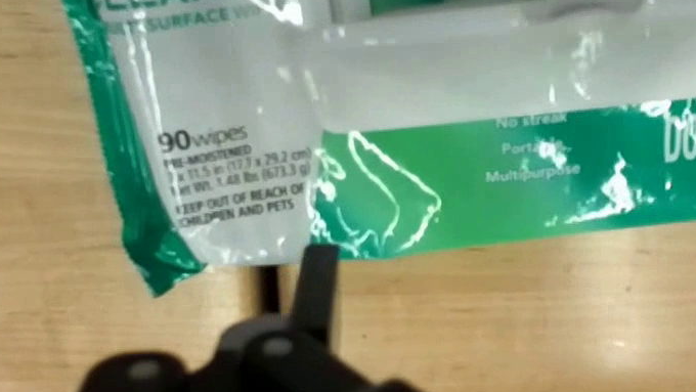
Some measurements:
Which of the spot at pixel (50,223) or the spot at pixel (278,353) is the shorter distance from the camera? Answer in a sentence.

In the depth comparison of the spot at pixel (50,223) and the spot at pixel (278,353), the closer one is the spot at pixel (278,353).

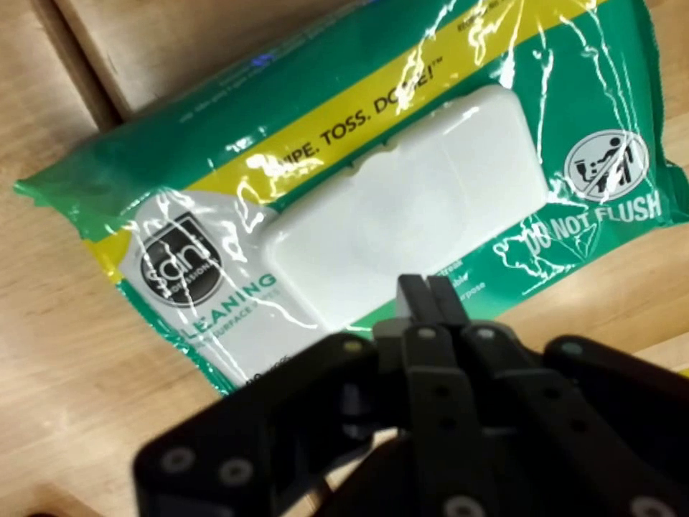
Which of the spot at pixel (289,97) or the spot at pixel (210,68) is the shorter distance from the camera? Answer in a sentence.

In the depth comparison of the spot at pixel (289,97) and the spot at pixel (210,68), the closer one is the spot at pixel (289,97).

